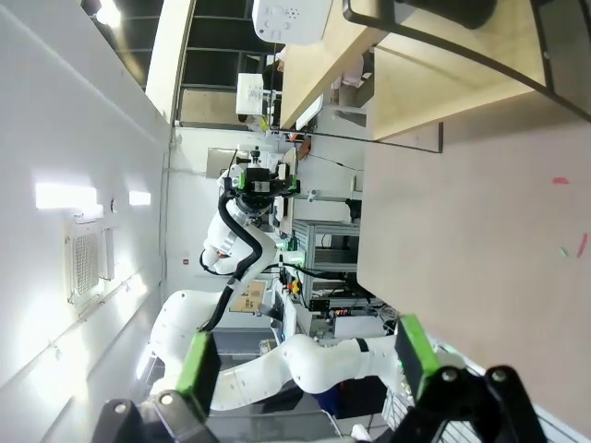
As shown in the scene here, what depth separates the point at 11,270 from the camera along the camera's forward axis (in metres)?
1.68

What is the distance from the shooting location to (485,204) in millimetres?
508

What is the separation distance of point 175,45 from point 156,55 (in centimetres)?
35.3

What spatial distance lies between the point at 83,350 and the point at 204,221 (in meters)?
3.62

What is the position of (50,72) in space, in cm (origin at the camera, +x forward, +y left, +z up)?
(185.8, 190.1, 120.0)

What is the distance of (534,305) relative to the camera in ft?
1.26

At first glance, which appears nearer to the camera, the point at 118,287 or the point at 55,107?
the point at 55,107

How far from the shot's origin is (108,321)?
3.23 metres

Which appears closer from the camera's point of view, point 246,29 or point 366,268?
point 366,268

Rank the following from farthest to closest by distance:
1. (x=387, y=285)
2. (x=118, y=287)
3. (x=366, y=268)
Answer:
(x=118, y=287), (x=366, y=268), (x=387, y=285)

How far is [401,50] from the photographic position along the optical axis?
0.48 metres

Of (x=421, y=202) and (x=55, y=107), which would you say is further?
(x=55, y=107)

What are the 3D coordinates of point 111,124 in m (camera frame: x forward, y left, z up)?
(3.190, 2.063, 1.154)

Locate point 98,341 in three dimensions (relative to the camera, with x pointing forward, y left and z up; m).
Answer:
(2.924, 2.080, -1.193)

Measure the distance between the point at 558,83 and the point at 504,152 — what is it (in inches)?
6.14

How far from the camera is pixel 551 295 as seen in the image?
35.5 cm

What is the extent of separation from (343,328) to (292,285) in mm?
504

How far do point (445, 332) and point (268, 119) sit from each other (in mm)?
4681

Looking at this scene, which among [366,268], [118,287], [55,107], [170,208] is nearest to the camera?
[366,268]

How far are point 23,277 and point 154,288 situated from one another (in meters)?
3.36

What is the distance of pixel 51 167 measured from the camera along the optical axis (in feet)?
7.02

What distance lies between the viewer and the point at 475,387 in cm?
8.7

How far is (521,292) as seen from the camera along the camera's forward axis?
1.357 ft
